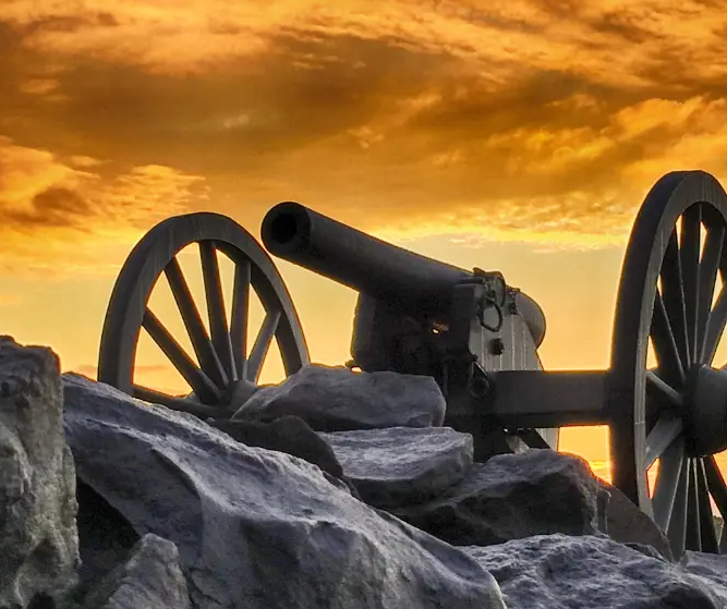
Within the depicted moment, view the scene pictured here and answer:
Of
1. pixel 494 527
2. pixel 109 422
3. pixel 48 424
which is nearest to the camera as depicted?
pixel 48 424

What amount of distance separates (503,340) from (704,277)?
115 centimetres

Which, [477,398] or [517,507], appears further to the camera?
[477,398]

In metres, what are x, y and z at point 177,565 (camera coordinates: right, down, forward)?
(-0.27, 0.38, 1.87)

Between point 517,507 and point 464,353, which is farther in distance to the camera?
point 464,353

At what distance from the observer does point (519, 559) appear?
2.98 meters

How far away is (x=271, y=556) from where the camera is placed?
2.04m

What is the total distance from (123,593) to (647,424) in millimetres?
5135

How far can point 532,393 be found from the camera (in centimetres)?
688

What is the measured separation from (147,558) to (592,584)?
1347 millimetres

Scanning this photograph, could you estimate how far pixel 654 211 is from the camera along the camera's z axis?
6158mm

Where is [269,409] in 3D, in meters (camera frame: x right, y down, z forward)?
(-0.38, 0.42, 5.26)

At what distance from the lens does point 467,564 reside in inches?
101

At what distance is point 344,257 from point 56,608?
4993 mm

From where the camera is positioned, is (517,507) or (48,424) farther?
(517,507)

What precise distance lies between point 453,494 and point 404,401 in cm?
144

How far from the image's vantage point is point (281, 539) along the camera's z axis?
6.70 feet

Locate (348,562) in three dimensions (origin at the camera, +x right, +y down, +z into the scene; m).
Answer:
(-0.02, 0.41, 2.08)

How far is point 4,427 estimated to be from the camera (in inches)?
64.4

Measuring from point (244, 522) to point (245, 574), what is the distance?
0.09 m

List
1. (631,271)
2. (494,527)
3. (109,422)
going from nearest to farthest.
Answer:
1. (109,422)
2. (494,527)
3. (631,271)

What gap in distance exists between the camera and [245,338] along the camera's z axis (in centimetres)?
793

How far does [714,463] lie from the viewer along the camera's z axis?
23.9 ft
